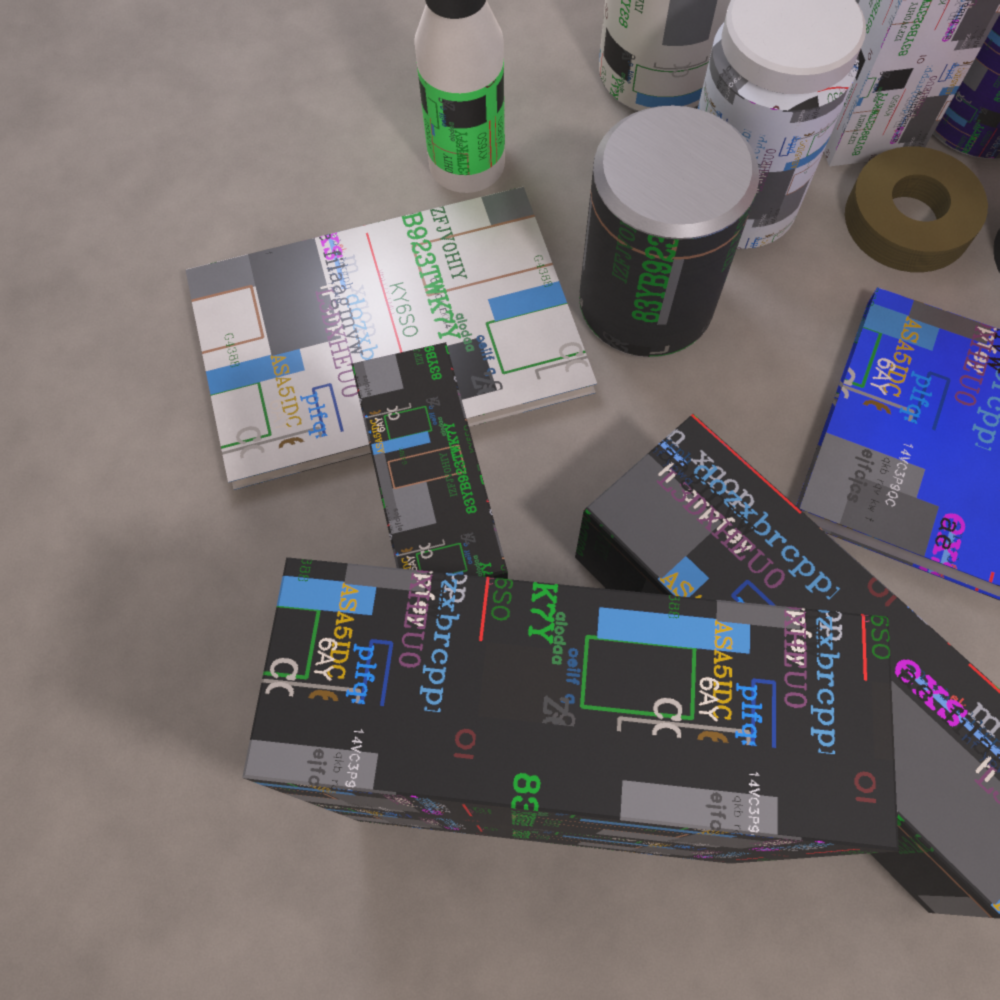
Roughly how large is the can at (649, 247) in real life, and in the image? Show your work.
Real span: about 12.4 cm
Opposite edges: (614, 348), (698, 109)
Span in pixels = sqrt((698 - 614)^2 + (348 - 109)^2) = 253 px
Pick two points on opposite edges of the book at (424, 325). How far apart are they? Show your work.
Real span: about 19.4 cm
Opposite edges: (208, 380), (562, 291)
Span in pixels = sqrt((562 - 208)^2 + (380 - 291)^2) = 365 px
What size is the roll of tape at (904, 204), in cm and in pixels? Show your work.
Real span: about 7.0 cm
Opposite edges: (856, 180), (973, 238)
Span in pixels = sqrt((973 - 856)^2 + (238 - 180)^2) = 131 px
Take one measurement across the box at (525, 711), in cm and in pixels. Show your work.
Real span: about 16.4 cm
Opposite edges: (261, 686), (893, 748)
Span in pixels = sqrt((893 - 261)^2 + (748 - 686)^2) = 635 px
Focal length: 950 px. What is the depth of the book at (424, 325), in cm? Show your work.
Distance = focal length * real span / span in pixels = 950 * 19.4 / 365 = 50.5 cm
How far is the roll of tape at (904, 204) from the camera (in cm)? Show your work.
Distance = focal length * real span / span in pixels = 950 * 7.0 / 131 = 50.8 cm
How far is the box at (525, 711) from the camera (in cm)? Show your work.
Distance = focal length * real span / span in pixels = 950 * 16.4 / 635 = 24.5 cm
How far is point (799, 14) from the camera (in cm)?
43.0
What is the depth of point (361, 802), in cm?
28.7
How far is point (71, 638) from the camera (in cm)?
46.0
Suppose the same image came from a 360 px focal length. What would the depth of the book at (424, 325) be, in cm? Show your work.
Distance = focal length * real span / span in pixels = 360 * 19.4 / 365 = 19.1 cm
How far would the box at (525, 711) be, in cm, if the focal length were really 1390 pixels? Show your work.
Distance = focal length * real span / span in pixels = 1390 * 16.4 / 635 = 35.9 cm
